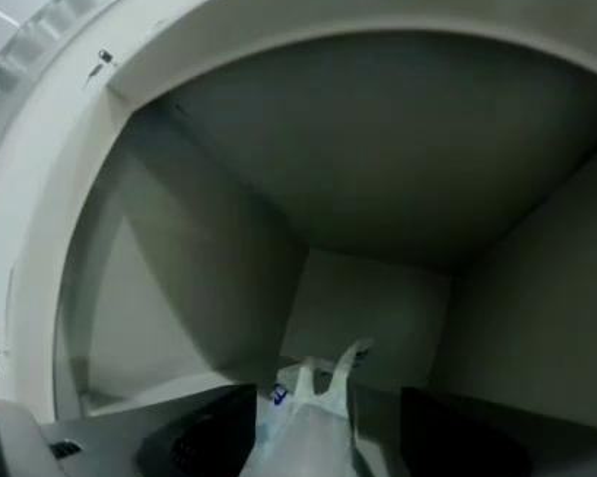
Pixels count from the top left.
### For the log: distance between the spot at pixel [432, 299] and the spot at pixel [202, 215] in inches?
13.8 in.

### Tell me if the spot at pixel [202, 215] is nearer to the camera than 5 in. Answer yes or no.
No.

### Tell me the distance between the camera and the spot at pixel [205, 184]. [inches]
8.8 in.

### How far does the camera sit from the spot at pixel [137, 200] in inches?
6.5 in.

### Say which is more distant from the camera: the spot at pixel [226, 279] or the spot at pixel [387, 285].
The spot at pixel [387, 285].

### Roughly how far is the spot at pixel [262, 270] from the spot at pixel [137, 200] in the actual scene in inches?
7.9 in.

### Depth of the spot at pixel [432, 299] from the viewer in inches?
12.2 in.

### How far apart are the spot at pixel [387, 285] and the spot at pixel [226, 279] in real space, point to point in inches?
10.1 in.

